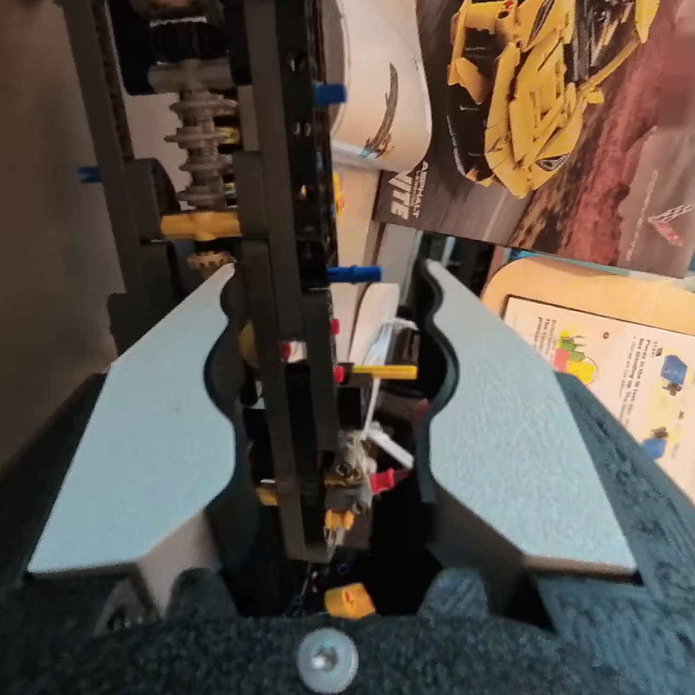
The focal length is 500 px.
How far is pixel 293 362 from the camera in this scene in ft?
0.51

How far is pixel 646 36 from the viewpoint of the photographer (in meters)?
0.37

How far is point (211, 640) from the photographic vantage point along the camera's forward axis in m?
0.05

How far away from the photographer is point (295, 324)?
5.70 inches

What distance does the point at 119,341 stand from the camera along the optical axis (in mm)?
156

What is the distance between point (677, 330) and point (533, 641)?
1.709 ft

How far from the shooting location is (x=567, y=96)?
393 mm

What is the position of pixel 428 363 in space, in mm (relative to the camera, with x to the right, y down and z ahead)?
(16, 3, 103)

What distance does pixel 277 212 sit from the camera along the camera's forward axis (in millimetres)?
132

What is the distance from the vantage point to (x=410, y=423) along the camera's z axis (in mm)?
1235

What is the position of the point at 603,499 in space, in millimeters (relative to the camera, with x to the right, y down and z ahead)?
(35, 21, 72)

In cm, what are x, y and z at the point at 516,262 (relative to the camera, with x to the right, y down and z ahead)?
(15.5, -8.1, 45.9)

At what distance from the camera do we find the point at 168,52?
12.5 centimetres
